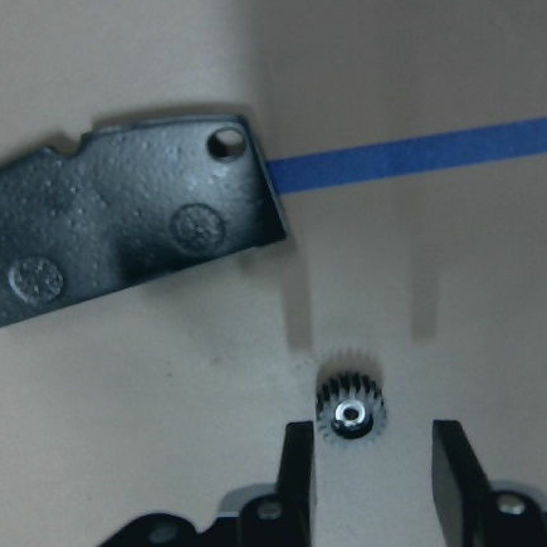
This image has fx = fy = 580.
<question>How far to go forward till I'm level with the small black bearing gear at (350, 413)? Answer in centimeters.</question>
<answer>Roughly 2.6 centimeters.</answer>
